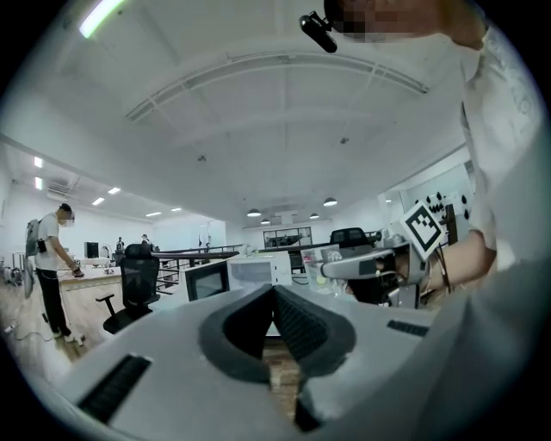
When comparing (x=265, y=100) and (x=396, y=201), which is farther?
(x=396, y=201)

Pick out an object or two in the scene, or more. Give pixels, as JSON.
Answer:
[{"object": "microwave", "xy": [254, 271]}, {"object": "cup", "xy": [320, 270]}]

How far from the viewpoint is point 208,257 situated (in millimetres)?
1477

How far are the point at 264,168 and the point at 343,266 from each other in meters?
4.317

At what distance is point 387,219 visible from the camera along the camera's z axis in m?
3.993

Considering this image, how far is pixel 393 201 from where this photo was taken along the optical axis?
174.54 inches

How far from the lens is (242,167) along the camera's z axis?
153.17 inches

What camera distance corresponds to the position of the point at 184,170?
2.995m

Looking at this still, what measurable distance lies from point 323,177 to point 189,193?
4.768 metres

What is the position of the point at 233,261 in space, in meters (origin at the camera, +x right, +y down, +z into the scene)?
(-0.281, 0.282, 0.838)

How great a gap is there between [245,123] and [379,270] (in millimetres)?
3181

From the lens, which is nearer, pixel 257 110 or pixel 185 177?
pixel 257 110

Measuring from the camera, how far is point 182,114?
176.9 cm

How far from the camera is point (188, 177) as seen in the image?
3192 mm

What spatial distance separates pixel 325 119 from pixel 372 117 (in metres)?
1.219

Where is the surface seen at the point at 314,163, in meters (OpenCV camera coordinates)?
(1.309, -1.888, 4.023)

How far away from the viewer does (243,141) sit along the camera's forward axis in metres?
2.880

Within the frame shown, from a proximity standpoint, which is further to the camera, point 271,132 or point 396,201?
point 396,201
